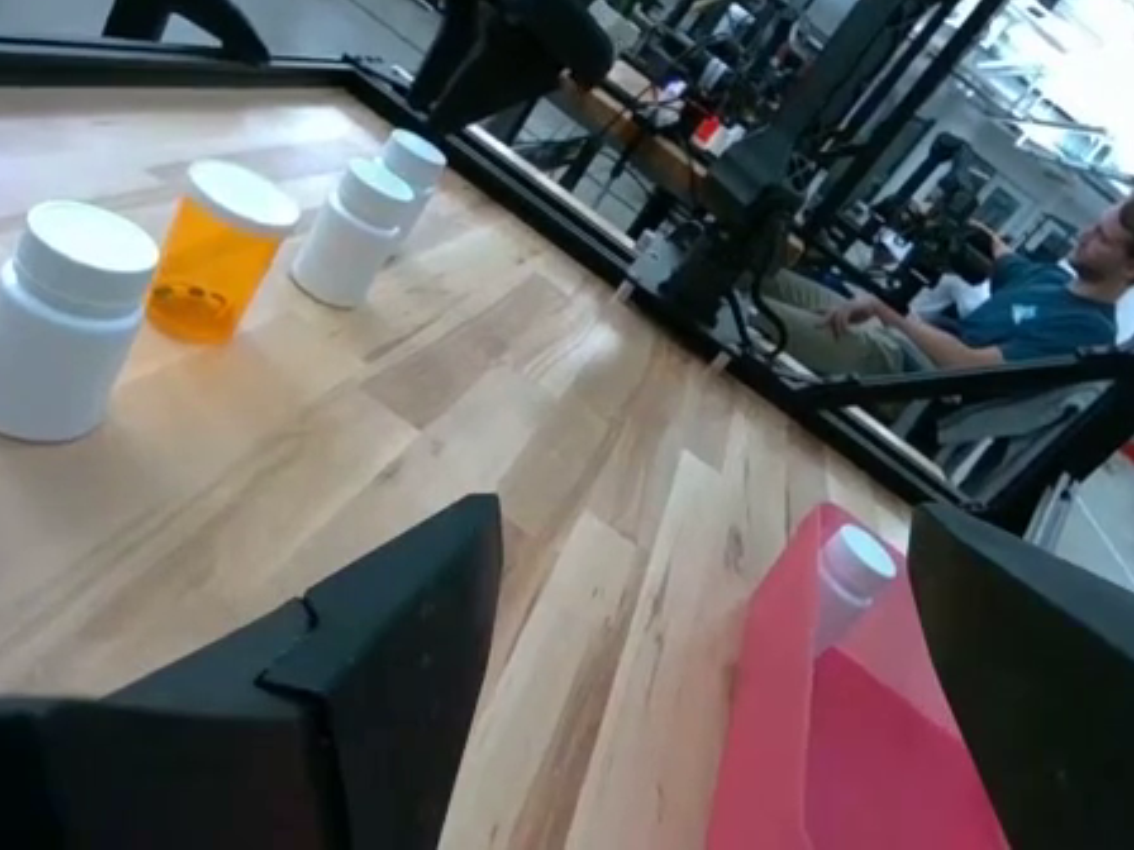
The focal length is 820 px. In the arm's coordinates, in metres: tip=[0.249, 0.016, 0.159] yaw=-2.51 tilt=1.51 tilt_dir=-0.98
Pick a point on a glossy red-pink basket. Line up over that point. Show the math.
Glossy red-pink basket: at (849, 770)
Where the gripper would land: below the picture
Offset right in the picture ≈ 0.218 m
Offset up in the picture ≈ 0.194 m
Picture right, in the arm's axes = (cos(yaw), sin(yaw)) = (cos(-2.51), sin(-2.51)) = (-0.807, -0.590)
Picture up, in the arm's axes = (-sin(yaw), cos(yaw)) = (0.590, -0.807)
Move = offset right × picture right + offset up × picture up = 0.218 × (-0.807, -0.590) + 0.194 × (0.590, -0.807) = (-0.061, -0.285) m
New position = tip + move = (0.249, 0.016) + (-0.061, -0.285) = (0.188, -0.269) m
Length of the move = √((-0.061)² + (-0.285)²) = 0.291 m
Lined up before moving (within 0.02 m)? 0.291 ≥ 0.02, so no
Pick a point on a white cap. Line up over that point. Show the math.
White cap: at (241, 196)
Where the gripper would land: below the picture
Offset right in the picture ≈ -0.147 m
Offset up in the picture ≈ 0.243 m
Picture right, in the arm's axes = (cos(yaw), sin(yaw)) = (cos(-2.51), sin(-2.51)) = (-0.807, -0.590)
Picture up, in the arm's axes = (-sin(yaw), cos(yaw)) = (0.590, -0.807)
Move = offset right × picture right + offset up × picture up = -0.147 × (-0.807, -0.590) + 0.243 × (0.590, -0.807) = (0.262, -0.109) m
New position = tip + move = (0.249, 0.016) + (0.262, -0.109) = (0.511, -0.093) m
Length of the move = √(0.262² + (-0.109)²) = 0.284 m
Lined up before moving (within 0.02 m)? 0.284 ≥ 0.02, so no
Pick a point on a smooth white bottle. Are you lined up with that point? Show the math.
Smooth white bottle: at (854, 557)
Where the gripper would land: below the picture
Offset right in the picture ≈ 0.177 m
Offset up in the picture ≈ 0.252 m
Picture right, in the arm's axes = (cos(yaw), sin(yaw)) = (cos(-2.51), sin(-2.51)) = (-0.807, -0.590)
Picture up, in the arm's axes = (-sin(yaw), cos(yaw)) = (0.590, -0.807)
Move = offset right × picture right + offset up × picture up = 0.177 × (-0.807, -0.590) + 0.252 × (0.590, -0.807) = (0.006, -0.308) m
New position = tip + move = (0.249, 0.016) + (0.006, -0.308) = (0.255, -0.292) m
Length of the move = √(0.006² + (-0.308)²) = 0.308 m
Lined up (within 0.02 m)? 0.308 ≥ 0.02, so no
